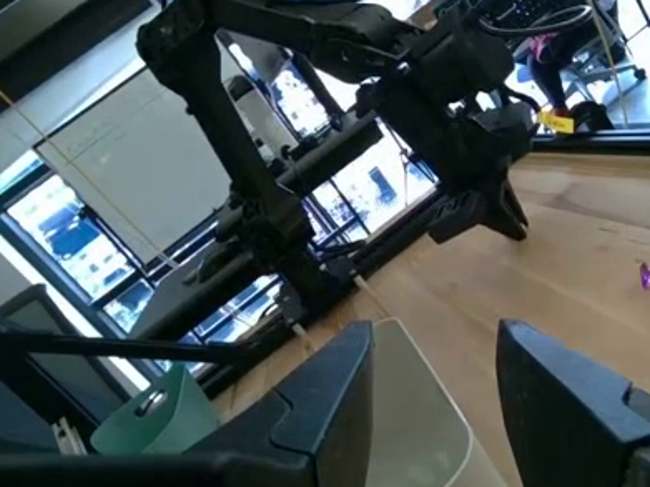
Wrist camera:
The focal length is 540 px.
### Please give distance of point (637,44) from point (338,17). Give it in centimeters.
about 344.6cm

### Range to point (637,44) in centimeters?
about 315.1cm

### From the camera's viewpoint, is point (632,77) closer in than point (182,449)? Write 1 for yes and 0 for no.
0

